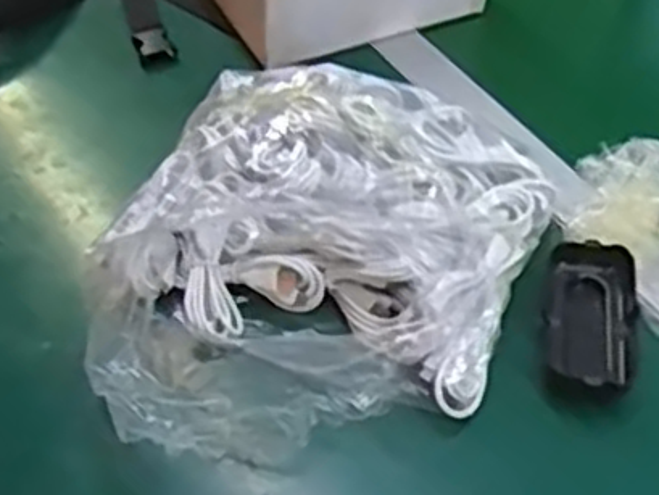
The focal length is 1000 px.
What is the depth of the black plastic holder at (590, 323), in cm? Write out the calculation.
Opposite edges: (593, 240), (589, 402)
Actual span ~ 9.8 cm
Span in the image = sqrt((593 - 589)**2 + (402 - 240)**2) = 162 px
Distance from the camera = focal length * actual span / span in the image = 1000 * 9.8 / 162 = 60.5 cm
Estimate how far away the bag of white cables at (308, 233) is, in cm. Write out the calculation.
Opposite edges: (88, 255), (534, 252)
Actual span ~ 27.6 cm
Span in the image = sqrt((534 - 88)**2 + (255 - 252)**2) = 446 px
Distance from the camera = focal length * actual span / span in the image = 1000 * 27.6 / 446 = 61.9 cm
